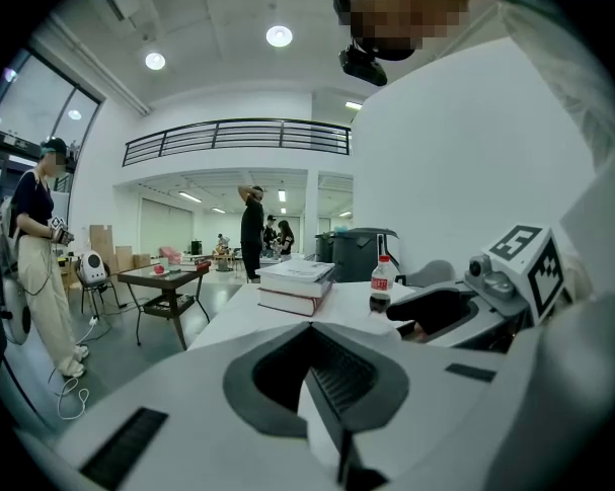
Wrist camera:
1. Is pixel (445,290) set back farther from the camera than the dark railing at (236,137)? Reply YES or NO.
NO
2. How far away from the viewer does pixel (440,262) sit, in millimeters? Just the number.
1108
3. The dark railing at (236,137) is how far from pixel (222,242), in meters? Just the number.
4.138
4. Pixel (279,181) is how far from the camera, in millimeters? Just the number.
3739
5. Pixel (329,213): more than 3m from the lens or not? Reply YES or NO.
YES
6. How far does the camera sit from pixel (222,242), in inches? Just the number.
223.3
